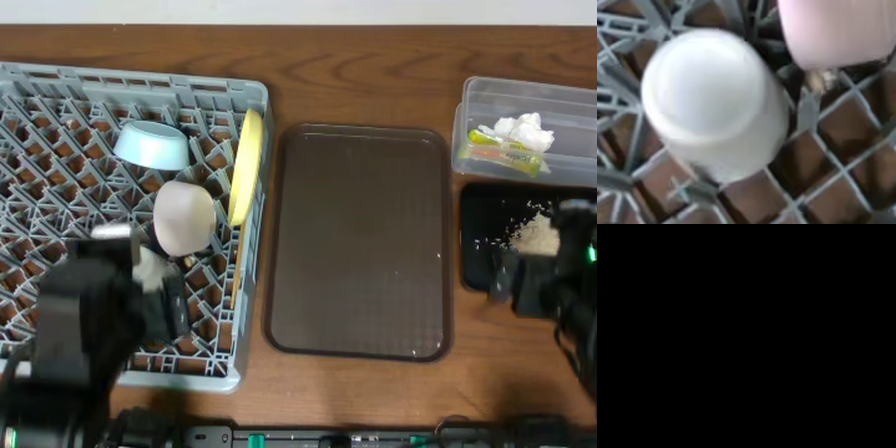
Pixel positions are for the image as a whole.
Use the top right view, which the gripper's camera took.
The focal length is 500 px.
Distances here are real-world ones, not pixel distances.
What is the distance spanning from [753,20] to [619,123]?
11.1 centimetres

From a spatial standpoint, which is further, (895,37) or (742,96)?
(895,37)

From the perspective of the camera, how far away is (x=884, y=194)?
0.316 metres

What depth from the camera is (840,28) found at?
0.800 ft

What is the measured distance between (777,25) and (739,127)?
132 millimetres

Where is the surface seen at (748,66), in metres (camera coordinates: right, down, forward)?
(0.002, -0.021, 0.229)

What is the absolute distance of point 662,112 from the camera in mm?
230

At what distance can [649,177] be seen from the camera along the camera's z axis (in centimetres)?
33.7

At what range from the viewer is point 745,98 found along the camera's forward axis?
8.99 inches

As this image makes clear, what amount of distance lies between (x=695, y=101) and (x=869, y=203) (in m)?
0.143

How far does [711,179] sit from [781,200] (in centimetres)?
5.5

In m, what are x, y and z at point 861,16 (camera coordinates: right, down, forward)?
(0.057, -0.048, 0.239)

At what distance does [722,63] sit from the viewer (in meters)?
0.229

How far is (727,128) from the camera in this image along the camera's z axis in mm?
228

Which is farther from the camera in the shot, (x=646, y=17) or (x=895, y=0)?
(x=646, y=17)

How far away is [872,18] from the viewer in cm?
24.0

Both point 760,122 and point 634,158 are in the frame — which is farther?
point 634,158
